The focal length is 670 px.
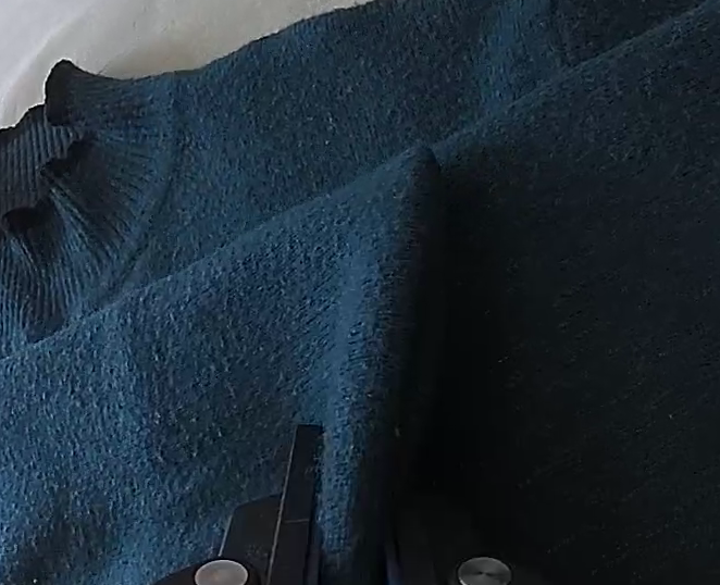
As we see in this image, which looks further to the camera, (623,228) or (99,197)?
(99,197)

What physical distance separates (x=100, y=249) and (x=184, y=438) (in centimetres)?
7.3

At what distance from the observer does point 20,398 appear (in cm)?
17.8

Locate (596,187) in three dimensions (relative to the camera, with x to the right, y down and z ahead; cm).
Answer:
(4.2, -1.8, 11.2)

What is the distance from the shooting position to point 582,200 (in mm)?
113

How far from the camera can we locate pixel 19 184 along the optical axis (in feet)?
0.714

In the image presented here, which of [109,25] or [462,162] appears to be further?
[109,25]

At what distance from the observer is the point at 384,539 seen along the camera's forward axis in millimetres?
94

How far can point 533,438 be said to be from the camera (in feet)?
0.360

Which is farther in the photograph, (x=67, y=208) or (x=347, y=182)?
(x=67, y=208)

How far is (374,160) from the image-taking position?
0.147 metres

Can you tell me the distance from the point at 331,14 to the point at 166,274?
0.262 feet

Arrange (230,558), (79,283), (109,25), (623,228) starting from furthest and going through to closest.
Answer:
(109,25) > (79,283) > (623,228) > (230,558)

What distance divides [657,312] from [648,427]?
1.9 centimetres

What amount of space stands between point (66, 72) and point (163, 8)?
42 millimetres

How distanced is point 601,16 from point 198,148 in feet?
0.365

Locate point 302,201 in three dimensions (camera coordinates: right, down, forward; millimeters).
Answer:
(-13, -21, 155)

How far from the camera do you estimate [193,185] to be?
177 millimetres

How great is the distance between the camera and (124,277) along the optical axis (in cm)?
18.2

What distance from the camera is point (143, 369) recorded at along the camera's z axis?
0.516 ft

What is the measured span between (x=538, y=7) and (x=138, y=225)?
0.122 meters

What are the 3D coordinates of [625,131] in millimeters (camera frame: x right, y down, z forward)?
(48, -29, 111)

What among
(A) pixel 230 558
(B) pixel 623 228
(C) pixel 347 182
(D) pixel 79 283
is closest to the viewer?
(A) pixel 230 558
